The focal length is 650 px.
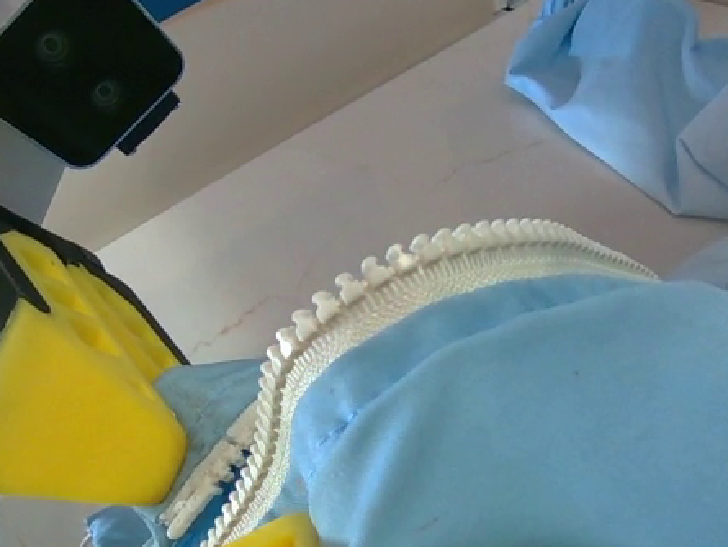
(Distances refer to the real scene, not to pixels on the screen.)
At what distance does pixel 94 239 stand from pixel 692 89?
1.831 ft

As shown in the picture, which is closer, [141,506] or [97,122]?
[141,506]

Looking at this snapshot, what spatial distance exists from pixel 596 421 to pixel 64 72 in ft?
0.45

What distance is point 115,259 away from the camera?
1.891ft

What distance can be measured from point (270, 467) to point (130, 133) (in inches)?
4.40

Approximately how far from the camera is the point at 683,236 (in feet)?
1.34

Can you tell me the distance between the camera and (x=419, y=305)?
7.8 centimetres

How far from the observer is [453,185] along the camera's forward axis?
20.14 inches

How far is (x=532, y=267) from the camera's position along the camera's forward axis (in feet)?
0.28

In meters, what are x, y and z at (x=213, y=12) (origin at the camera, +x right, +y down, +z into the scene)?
(-0.144, -0.248, 0.622)

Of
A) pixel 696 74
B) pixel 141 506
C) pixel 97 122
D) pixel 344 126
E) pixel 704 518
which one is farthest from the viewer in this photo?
pixel 344 126

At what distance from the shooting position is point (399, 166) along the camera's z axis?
55.1cm

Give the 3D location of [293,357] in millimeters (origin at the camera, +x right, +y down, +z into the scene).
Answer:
(-9, 10, 78)

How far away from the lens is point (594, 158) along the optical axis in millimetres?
486

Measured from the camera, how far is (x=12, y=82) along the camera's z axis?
0.465 feet

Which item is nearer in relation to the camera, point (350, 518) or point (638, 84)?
point (350, 518)

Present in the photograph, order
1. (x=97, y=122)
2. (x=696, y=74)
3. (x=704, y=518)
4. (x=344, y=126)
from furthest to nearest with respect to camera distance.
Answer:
(x=344, y=126) → (x=696, y=74) → (x=97, y=122) → (x=704, y=518)

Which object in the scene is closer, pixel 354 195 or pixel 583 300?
pixel 583 300

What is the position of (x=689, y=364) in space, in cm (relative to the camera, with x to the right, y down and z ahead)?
(3.9, 1.1, 7.8)

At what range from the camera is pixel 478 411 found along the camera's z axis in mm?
70

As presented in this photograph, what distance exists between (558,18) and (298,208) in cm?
28.6

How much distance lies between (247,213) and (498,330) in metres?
0.51

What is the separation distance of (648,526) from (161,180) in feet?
2.19
